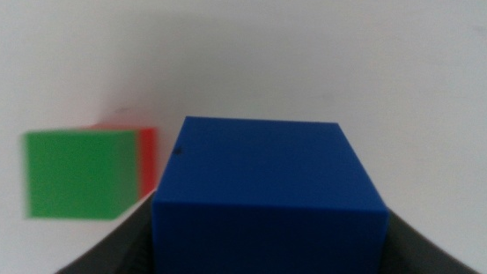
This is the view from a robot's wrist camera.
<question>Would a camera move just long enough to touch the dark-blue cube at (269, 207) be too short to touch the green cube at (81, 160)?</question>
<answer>yes</answer>
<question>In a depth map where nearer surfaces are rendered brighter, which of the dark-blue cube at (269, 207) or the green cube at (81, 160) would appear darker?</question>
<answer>the green cube</answer>
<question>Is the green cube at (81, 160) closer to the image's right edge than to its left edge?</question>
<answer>no</answer>
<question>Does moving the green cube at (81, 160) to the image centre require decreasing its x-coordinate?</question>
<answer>no</answer>
